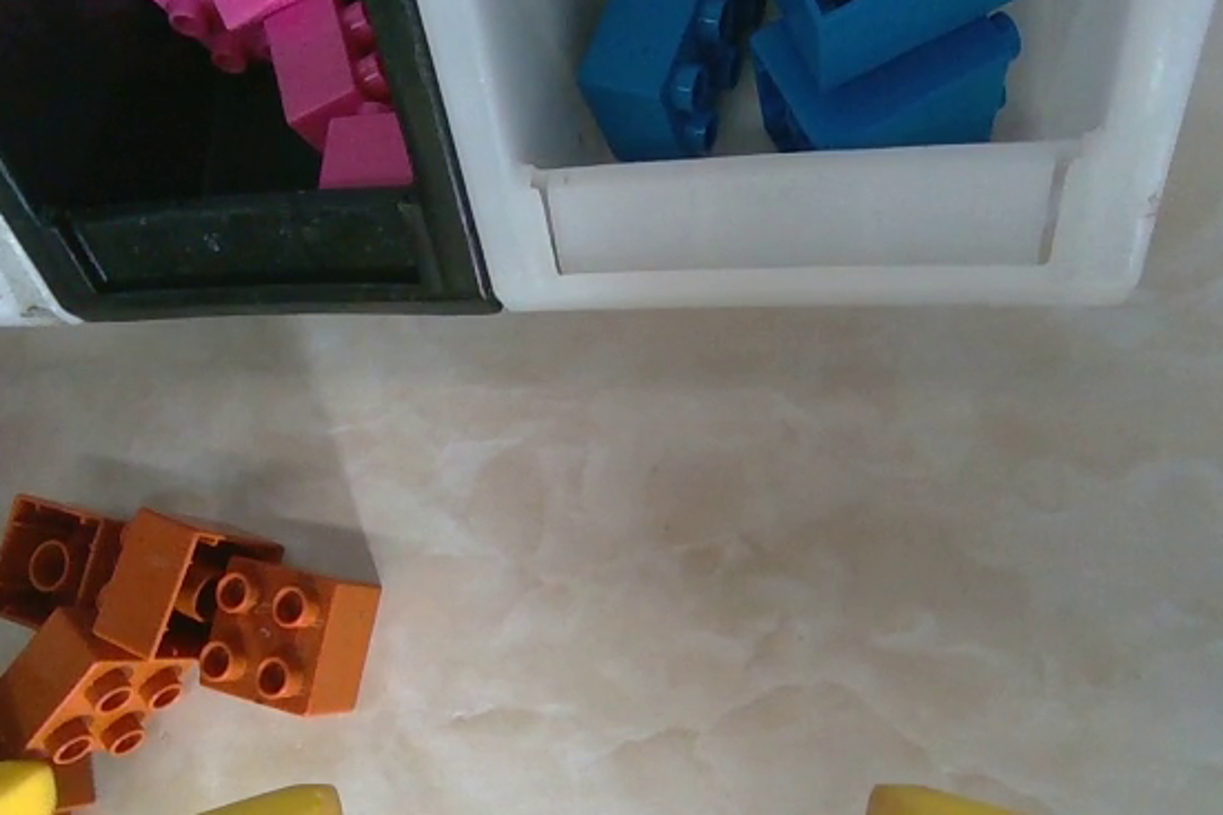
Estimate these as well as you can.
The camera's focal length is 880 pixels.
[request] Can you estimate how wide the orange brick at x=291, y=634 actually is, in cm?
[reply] 3.5 centimetres
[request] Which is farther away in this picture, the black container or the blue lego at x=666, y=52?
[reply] The black container
